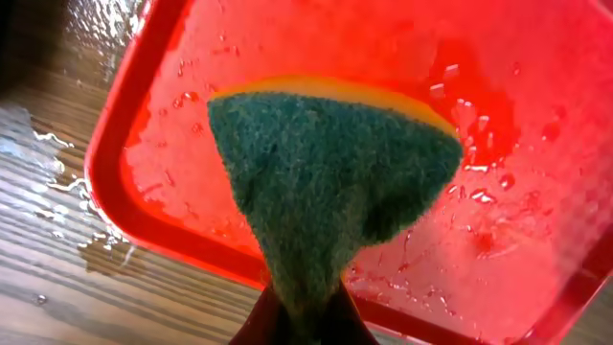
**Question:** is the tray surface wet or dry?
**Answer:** It's wet, with drops and small puddles of water on it.

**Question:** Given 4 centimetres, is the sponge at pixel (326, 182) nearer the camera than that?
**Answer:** no

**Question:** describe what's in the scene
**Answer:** A dark gripper is pinching a sponge with a green scouring side and an orange-yellow edge. Behind it is a red tray with water drops on it, lying on a wood-grain surface. There is some water on the wood too.

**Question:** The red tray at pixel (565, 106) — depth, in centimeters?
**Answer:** approx. 23.5 centimetres

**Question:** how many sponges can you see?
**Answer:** There is one sponge in view.

